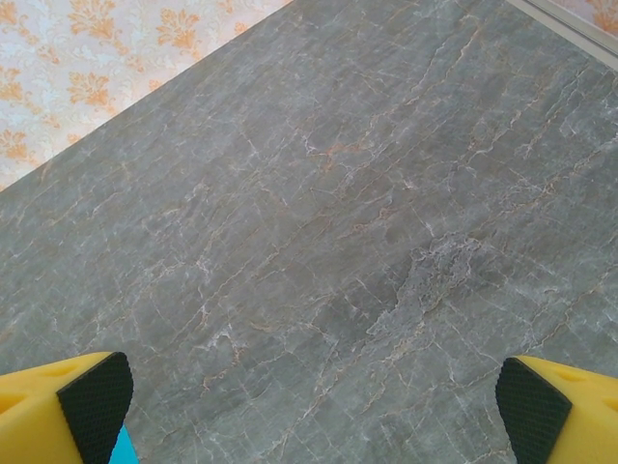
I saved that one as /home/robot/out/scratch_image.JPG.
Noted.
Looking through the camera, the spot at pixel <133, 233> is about 39 cm away.
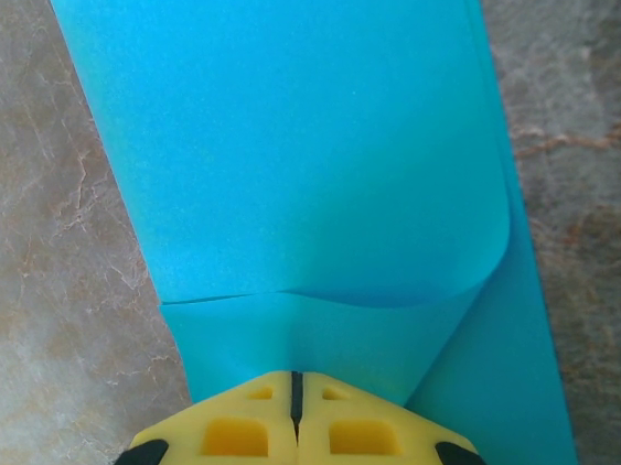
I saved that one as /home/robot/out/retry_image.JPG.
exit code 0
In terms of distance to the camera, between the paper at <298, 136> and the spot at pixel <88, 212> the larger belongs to the spot at pixel <88, 212>.
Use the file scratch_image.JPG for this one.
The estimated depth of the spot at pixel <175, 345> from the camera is 31 cm.
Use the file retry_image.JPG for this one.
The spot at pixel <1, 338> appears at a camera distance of 26 cm.
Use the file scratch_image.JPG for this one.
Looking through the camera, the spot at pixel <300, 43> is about 43 cm away.
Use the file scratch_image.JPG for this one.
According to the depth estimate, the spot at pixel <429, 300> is 25 cm from the camera.
